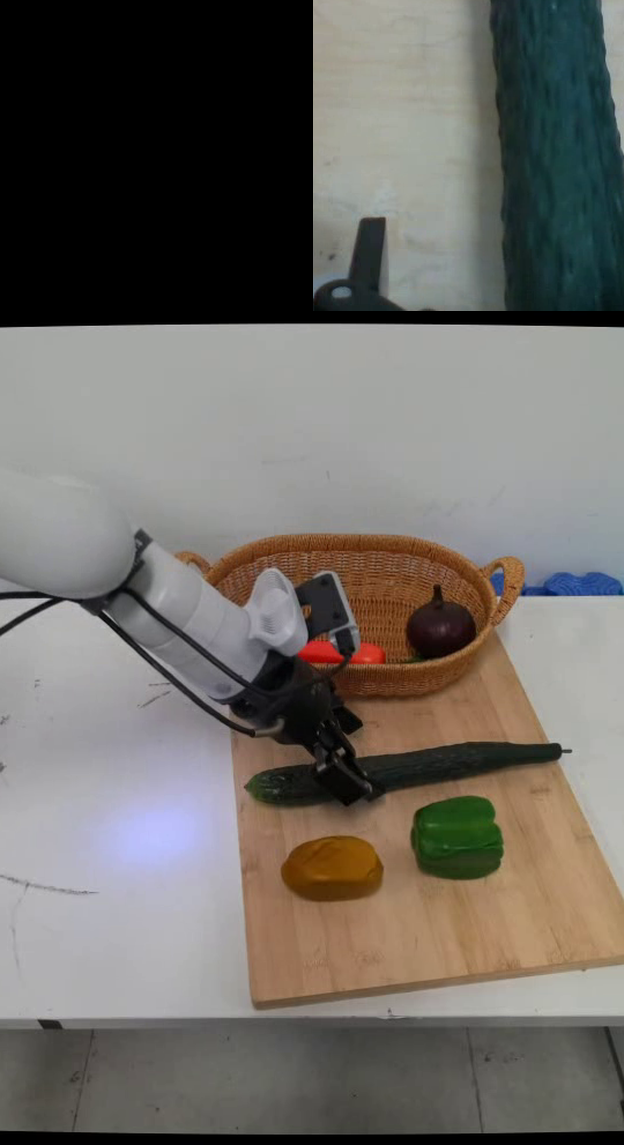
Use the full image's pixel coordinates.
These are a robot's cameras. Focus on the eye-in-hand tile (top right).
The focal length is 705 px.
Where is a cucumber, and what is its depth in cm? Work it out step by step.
Position in the image: (561, 121)
Edges: (498, 113), (614, 105)
Apparent size = √((614 - 498)² + (113 - 105)²) = 116 px
Real size ≈ 3.5 cm
Distance = focal length × real size / apparent size = 705 × 3.5 / 116 = 21.3 cm
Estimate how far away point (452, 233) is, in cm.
23.3
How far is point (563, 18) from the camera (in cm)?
22.0
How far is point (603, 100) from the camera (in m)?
0.214
